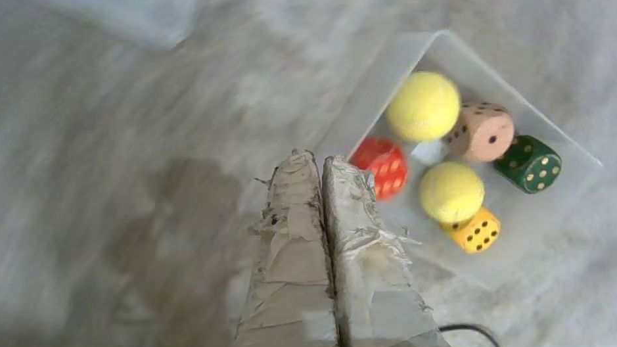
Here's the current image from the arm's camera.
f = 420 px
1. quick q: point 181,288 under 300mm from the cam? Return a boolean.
false
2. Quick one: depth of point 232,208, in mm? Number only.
429
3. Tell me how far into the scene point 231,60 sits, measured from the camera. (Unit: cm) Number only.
37.2
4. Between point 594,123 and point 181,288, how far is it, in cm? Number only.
51.9
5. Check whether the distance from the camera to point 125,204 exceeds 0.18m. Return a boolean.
true
